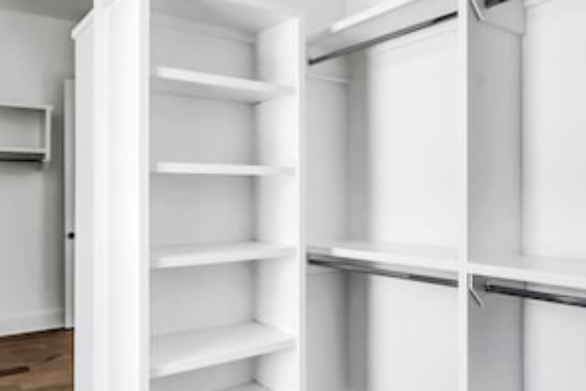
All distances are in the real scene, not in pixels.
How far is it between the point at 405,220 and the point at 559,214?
2.29ft

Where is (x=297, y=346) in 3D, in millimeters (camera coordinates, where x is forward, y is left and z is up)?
(2171, -18, -590)

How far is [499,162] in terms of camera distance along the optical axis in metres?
1.94

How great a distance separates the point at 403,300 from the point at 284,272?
64cm

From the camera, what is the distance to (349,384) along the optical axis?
2.83 m

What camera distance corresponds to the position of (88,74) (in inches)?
91.0

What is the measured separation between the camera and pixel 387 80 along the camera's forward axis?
2.57 m

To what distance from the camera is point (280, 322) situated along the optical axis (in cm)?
229

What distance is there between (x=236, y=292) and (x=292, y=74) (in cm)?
96

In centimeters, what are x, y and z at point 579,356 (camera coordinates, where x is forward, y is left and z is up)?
(189, -97, -54)

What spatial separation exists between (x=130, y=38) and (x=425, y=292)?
1.58 meters

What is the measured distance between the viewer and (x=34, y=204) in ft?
15.3

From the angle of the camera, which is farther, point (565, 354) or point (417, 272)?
point (417, 272)

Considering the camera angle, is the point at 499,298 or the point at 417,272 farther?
the point at 417,272

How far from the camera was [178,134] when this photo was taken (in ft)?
7.33

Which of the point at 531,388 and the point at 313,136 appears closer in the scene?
the point at 531,388

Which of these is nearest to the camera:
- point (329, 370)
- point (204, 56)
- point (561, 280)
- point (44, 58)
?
point (561, 280)

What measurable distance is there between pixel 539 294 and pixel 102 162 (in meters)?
1.58

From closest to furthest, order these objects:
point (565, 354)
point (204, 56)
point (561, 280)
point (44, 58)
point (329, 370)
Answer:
point (561, 280)
point (565, 354)
point (204, 56)
point (329, 370)
point (44, 58)

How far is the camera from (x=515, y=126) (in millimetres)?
2017

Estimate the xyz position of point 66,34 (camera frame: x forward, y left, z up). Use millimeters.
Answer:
(4819, 1996, 1415)

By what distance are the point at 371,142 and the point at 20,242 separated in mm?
3365

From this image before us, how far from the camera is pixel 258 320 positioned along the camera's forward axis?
7.98ft
